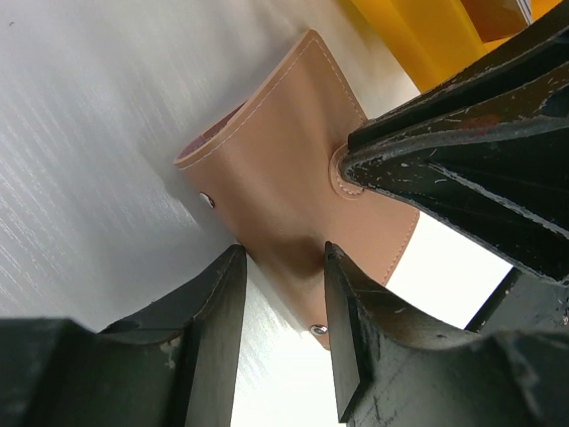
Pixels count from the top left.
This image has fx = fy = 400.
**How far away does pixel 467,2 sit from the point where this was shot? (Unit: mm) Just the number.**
146

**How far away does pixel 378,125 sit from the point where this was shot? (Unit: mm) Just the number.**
139

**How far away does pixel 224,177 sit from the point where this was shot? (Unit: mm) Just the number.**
126

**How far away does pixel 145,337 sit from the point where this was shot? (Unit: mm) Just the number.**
65

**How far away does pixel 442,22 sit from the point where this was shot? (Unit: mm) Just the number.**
143

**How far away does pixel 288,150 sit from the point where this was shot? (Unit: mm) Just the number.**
139

